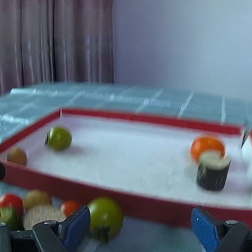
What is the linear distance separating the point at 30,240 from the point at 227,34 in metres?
1.187

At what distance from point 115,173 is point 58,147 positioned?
9.7 cm

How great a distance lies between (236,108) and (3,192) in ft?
1.763

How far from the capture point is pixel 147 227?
7.53 inches

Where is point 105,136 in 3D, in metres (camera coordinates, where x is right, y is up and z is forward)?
(-0.033, -0.016, 0.371)

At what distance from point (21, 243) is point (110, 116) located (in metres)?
0.320

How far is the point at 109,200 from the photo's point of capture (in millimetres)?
185

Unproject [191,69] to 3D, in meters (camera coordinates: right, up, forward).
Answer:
(0.345, 0.312, 1.182)

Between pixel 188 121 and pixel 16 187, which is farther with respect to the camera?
pixel 188 121

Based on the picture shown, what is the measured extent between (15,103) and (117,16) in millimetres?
1025

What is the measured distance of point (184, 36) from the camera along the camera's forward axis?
1152 millimetres

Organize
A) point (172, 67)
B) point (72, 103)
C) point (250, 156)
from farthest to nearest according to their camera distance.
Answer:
point (172, 67)
point (72, 103)
point (250, 156)

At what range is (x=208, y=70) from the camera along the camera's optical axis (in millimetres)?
1127

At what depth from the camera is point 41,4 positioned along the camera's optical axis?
3.124 ft

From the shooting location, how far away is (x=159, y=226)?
19.2cm

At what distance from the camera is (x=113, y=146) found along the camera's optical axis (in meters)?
0.336

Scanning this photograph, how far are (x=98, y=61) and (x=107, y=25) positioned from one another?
0.800ft

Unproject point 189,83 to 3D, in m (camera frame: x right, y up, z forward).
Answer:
(0.340, 0.238, 1.215)

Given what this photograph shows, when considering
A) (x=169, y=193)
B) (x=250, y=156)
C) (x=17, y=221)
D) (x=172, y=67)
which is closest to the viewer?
(x=17, y=221)

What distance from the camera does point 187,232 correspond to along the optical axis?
0.183 m

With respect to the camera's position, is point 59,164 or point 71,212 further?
point 59,164

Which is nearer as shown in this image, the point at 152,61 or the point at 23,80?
the point at 23,80

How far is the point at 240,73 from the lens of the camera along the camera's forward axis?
3.354 feet
